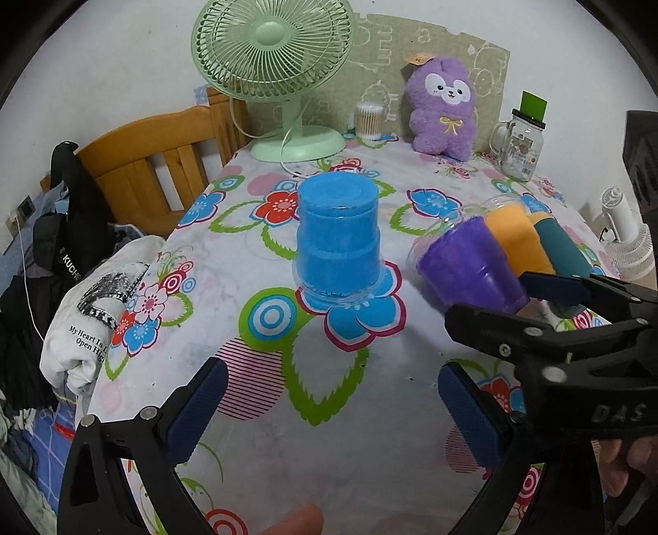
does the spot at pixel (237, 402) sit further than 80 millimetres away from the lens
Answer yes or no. yes
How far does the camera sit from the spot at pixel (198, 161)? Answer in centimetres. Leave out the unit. 49.7
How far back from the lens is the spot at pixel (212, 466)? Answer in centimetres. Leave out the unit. 11.5
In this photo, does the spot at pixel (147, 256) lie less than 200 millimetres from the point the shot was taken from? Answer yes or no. no
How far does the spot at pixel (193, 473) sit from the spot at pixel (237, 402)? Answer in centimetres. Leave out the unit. 6.1
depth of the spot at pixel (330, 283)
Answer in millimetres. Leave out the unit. 182
